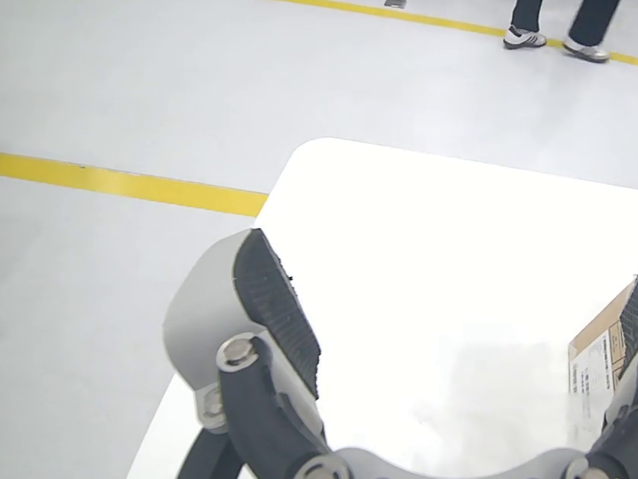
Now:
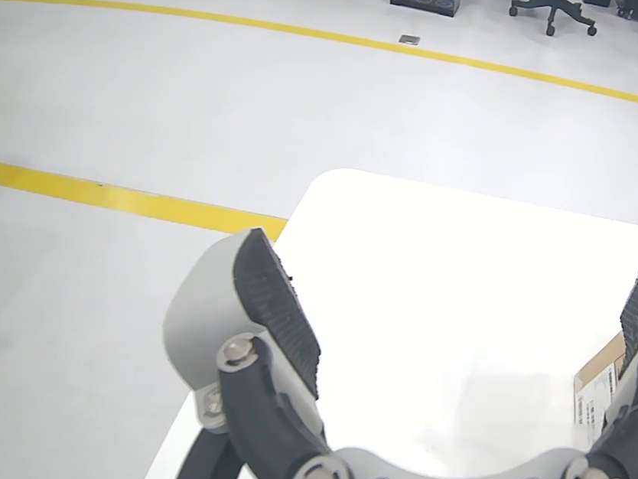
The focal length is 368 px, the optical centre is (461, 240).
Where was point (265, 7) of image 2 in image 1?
out of view
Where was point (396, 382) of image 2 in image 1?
[387, 355]
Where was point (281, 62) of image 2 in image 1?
[261, 31]
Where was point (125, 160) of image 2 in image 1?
[106, 140]
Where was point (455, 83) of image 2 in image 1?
[445, 48]
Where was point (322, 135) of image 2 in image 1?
[308, 107]
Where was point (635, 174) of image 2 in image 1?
[631, 138]
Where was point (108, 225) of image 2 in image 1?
[93, 208]
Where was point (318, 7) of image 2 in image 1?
out of view
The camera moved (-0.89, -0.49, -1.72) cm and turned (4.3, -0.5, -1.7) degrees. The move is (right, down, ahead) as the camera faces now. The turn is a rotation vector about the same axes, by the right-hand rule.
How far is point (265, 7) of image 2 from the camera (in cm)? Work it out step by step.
In image 1: out of view, so can't triangulate
Depth ≈ 222.7 cm
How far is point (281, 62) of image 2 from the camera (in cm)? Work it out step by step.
In image 1: (261, 31)
Lens distortion: too large to triangulate
Depth ≈ 186.2 cm
